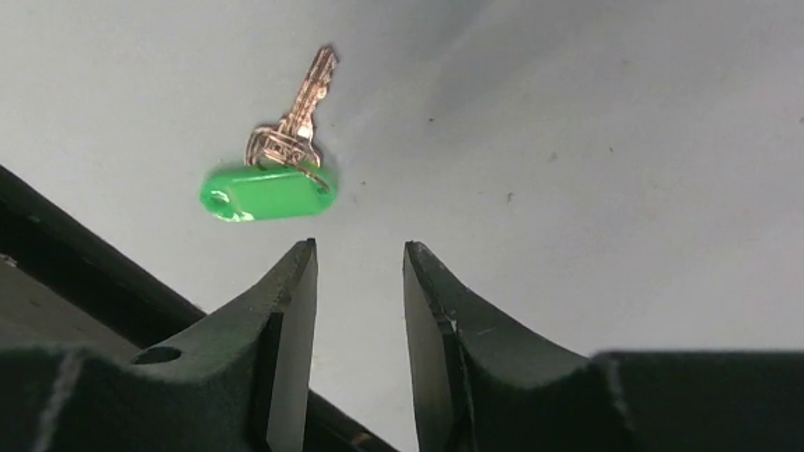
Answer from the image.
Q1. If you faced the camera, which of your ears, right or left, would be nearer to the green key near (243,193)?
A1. right

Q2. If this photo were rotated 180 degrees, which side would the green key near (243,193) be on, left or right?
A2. right

